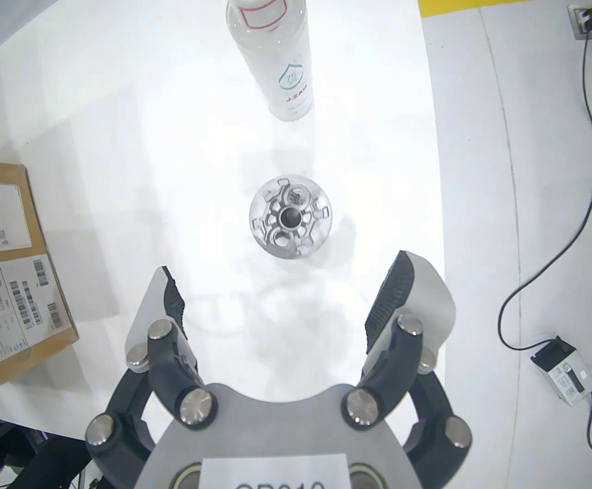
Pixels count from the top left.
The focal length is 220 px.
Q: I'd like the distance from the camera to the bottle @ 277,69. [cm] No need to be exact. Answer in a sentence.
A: The depth of the bottle @ 277,69 is 12 centimeters.
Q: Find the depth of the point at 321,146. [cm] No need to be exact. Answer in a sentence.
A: The estimated depth of the point at 321,146 from the camera is 19 centimeters.
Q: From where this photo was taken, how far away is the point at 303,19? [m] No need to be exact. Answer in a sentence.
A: The depth of the point at 303,19 is 0.10 meters.
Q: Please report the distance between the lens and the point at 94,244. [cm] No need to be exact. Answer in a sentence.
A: Seen from the camera, the point at 94,244 lies at a depth of 25 centimeters.
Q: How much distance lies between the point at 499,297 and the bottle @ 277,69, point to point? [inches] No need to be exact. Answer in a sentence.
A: The distance separating the point at 499,297 and the bottle @ 277,69 is roughly 39 inches.
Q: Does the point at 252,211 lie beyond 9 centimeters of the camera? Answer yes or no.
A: Yes
